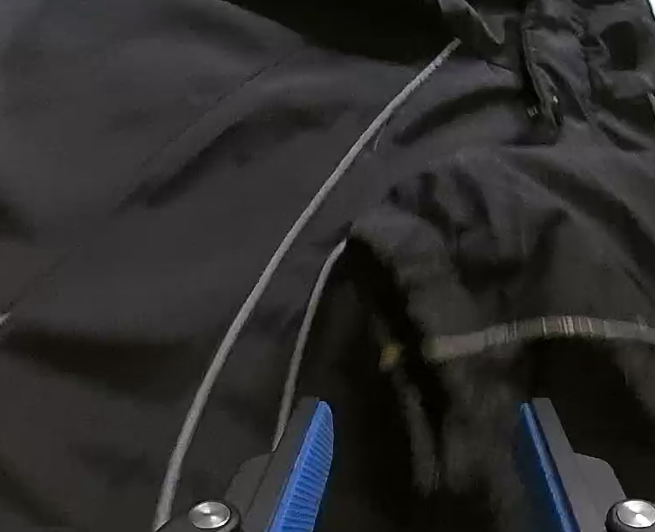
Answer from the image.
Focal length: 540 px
Seen from the camera, point (54,438) lies at a depth of 12.1 centimetres.
The camera sees the black jacket located at (91,198) at a depth of 14.1 centimetres.
From the camera, point (468,129) is more distant than point (30,155) by 5.8 centimetres.
Measured point to point, point (54,438) and the black jacket located at (91,198) are 6.5 centimetres apart.
The camera sees point (590,21) at a depth of 23.5 centimetres.
The estimated distance from point (468,129) to point (205,20) is 10.5 centimetres.
